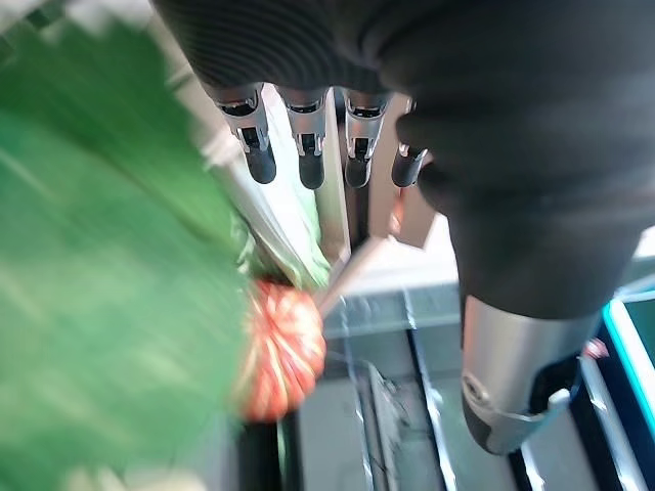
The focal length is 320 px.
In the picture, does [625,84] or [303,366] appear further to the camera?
[303,366]

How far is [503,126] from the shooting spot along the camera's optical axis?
1.75 inches

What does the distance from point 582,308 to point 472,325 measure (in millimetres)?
18

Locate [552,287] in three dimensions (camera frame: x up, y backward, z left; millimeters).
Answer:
(-4, -51, -35)

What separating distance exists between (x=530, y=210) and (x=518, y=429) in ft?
0.15

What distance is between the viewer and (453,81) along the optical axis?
0.147 ft

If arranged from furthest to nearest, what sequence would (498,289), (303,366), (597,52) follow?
(303,366), (498,289), (597,52)

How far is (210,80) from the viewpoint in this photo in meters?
0.09

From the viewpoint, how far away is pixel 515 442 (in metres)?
0.07

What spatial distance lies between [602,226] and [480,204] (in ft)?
0.05

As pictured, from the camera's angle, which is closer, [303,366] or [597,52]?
[597,52]

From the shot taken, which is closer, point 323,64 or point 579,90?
point 579,90

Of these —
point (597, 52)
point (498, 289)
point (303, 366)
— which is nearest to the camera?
point (597, 52)

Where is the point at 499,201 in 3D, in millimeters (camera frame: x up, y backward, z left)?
(10, -50, -26)

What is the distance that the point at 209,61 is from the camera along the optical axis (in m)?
0.08

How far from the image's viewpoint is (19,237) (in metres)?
0.15

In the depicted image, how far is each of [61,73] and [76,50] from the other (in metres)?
0.01

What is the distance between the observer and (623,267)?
0.161 ft

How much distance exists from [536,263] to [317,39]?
59mm

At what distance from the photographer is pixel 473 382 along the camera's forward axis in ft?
0.22

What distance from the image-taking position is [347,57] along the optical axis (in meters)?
0.06

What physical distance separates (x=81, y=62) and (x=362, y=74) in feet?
0.54

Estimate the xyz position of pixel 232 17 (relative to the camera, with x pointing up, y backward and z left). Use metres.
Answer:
(0.047, -0.061, 0.019)
